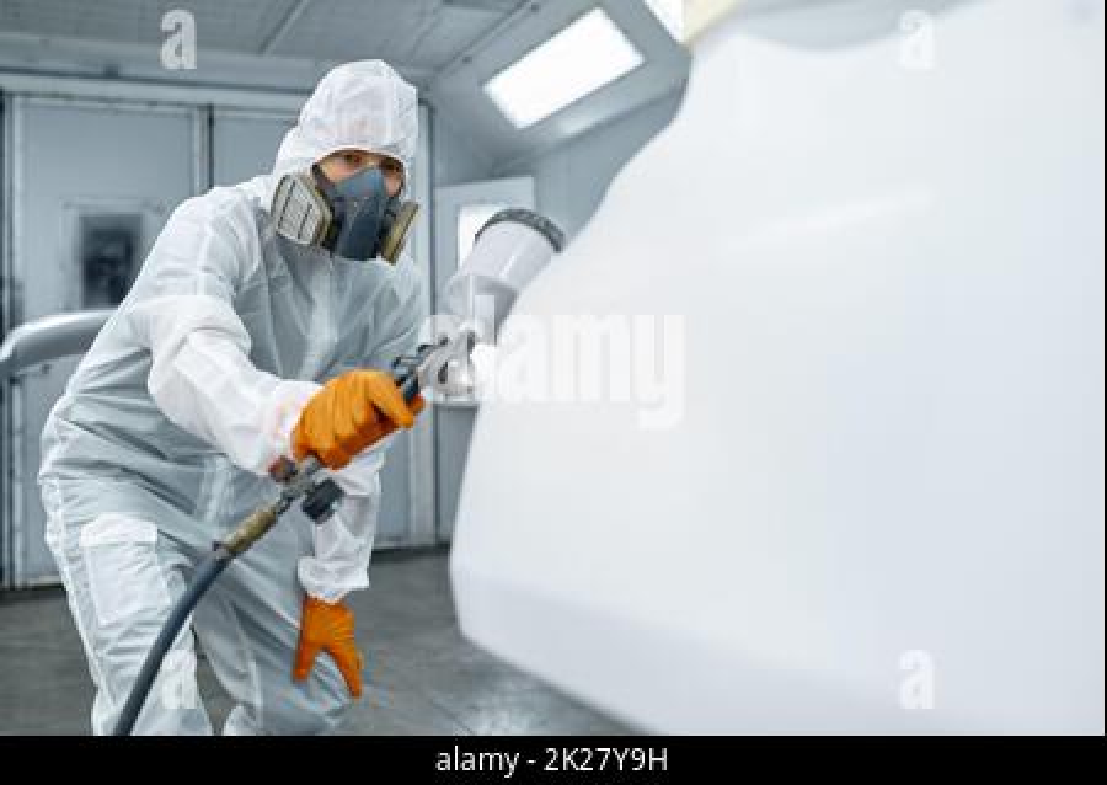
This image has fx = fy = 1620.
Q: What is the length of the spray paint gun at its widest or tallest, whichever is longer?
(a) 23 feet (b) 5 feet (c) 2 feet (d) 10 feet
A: c
